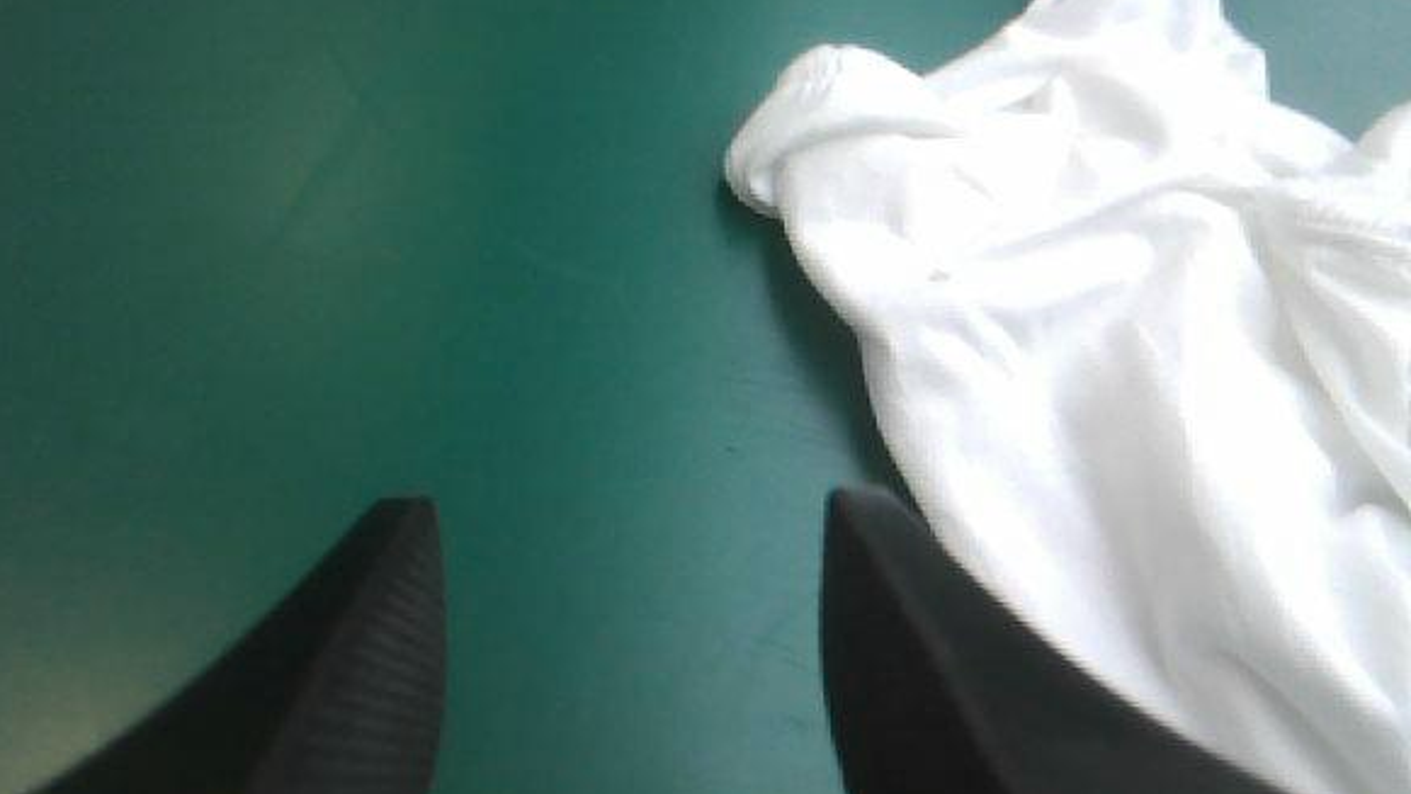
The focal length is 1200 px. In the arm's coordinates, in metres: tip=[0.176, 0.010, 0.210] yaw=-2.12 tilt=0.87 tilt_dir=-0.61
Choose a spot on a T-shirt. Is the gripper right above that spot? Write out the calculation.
T-shirt: at (1120, 348)
Where the gripper would land: (592, 761)
Offset right in the picture ≈ 0.128 m
Offset up in the picture ≈ 0.088 m
Picture right, in the arm's axes = (cos(yaw), sin(yaw)) = (cos(-2.12), sin(-2.12)) = (-0.522, -0.853)
Picture up, in the arm's axes = (-sin(yaw), cos(yaw)) = (0.853, -0.522)
Move = offset right × picture right + offset up × picture up = 0.128 × (-0.522, -0.853) + 0.088 × (0.853, -0.522) = (0.008, -0.155) m
Target = tip + move = (0.176, 0.010) + (0.008, -0.155) = (0.184, -0.145) m
Distance to move = √(0.008² + (-0.155)²) = 0.155 m
Lined up (within 0.02 m)? 0.155 ≥ 0.02, so no
